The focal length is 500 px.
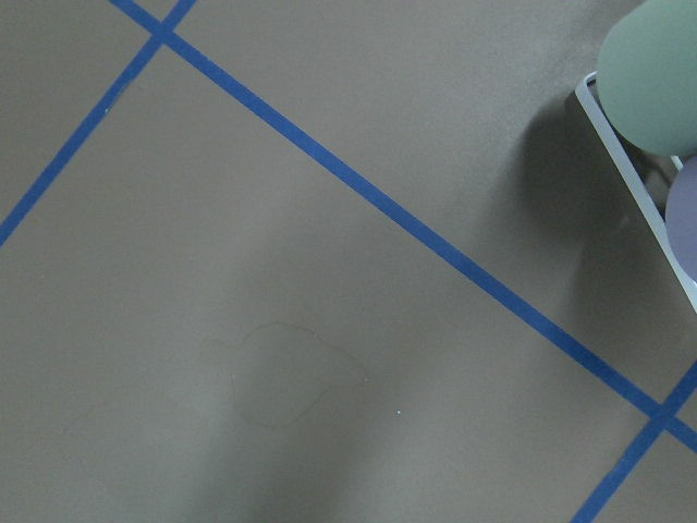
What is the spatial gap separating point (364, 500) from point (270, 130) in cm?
24.0

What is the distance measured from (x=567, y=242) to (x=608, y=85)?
9.8cm

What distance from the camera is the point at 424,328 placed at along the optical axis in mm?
311

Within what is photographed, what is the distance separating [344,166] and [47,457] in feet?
0.882

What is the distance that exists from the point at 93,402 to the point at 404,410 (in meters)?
0.200

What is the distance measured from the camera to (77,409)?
0.324m

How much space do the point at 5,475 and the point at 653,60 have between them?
0.435 meters

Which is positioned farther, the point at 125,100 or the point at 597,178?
the point at 125,100

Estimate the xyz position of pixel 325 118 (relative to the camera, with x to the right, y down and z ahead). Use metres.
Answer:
(-0.015, -0.091, 0.324)

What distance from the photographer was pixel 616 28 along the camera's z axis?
0.810 feet

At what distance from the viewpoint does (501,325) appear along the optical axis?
308 mm

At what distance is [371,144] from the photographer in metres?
0.321

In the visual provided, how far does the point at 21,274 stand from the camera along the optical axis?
1.093ft

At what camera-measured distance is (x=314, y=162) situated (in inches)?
12.71

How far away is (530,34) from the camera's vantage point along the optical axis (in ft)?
1.041

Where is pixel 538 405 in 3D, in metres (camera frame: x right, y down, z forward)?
(0.115, 0.088, 0.303)

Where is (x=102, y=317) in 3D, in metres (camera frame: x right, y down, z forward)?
(-0.160, 0.038, 0.327)

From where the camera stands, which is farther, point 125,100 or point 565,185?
point 125,100

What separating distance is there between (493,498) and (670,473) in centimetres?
10.4

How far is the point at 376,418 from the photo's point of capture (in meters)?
0.310

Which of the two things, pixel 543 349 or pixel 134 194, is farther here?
pixel 134 194
